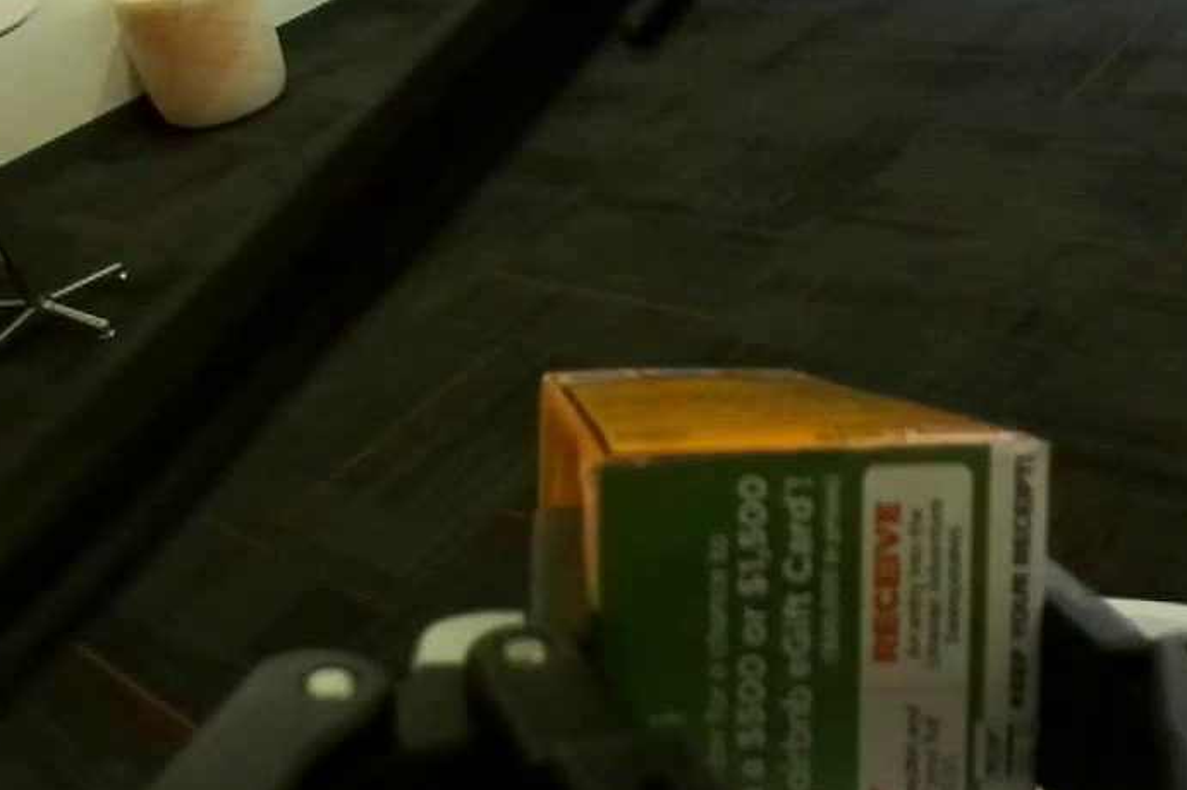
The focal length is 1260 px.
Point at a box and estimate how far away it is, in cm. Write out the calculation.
Position in the image: (816, 514)
Opposite edges: (594, 606), (1037, 620)
Apparent size = √((1037 - 594)² + (620 - 606)²) = 443 px
Real size ≈ 4.8 cm
Distance = focal length · real size / apparent size = 1260 · 4.8 / 443 = 13.7 cm
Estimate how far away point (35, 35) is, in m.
4.11
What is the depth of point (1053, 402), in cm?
198.9
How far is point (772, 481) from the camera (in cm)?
13.4
